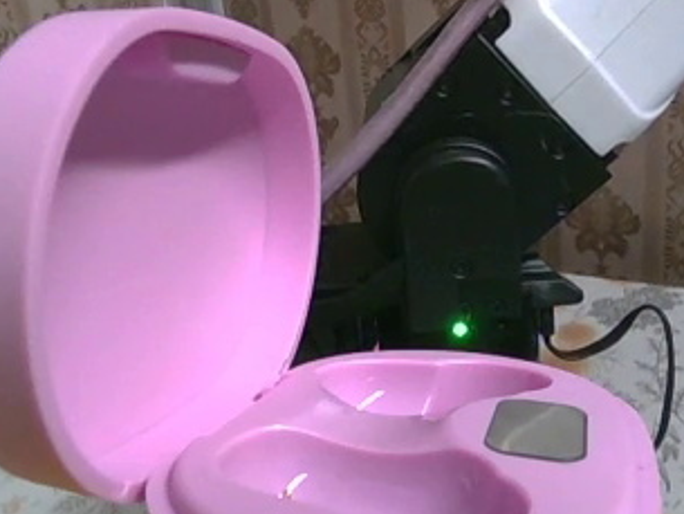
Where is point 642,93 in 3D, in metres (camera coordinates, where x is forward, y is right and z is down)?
(0.242, 0.085, -0.046)

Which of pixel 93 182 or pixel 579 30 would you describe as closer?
pixel 93 182

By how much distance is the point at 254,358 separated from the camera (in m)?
0.101

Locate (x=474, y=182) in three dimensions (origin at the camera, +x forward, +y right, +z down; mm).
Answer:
(236, 36, -20)

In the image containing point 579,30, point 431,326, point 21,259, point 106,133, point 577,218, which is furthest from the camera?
point 577,218

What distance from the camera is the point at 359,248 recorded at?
0.948ft

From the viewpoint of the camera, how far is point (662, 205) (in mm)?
726

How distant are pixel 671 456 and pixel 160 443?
0.482m

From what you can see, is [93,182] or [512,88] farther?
[512,88]

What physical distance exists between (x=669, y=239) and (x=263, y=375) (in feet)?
2.302

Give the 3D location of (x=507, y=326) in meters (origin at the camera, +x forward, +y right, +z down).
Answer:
(0.265, 0.051, 0.021)

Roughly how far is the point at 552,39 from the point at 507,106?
0.071 feet

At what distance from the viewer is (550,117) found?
9.49 inches

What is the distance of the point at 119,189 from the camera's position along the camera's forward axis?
85mm

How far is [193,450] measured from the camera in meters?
0.072

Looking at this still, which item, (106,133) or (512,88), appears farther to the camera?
(512,88)

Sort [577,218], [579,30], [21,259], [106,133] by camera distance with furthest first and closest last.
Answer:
[577,218] > [579,30] > [106,133] > [21,259]

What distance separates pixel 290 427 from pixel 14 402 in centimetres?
2.4

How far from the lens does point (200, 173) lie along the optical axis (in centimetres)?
9.6

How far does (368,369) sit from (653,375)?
1.737ft

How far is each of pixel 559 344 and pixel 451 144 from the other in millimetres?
418

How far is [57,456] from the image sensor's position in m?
0.065

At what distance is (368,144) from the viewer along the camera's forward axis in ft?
0.805
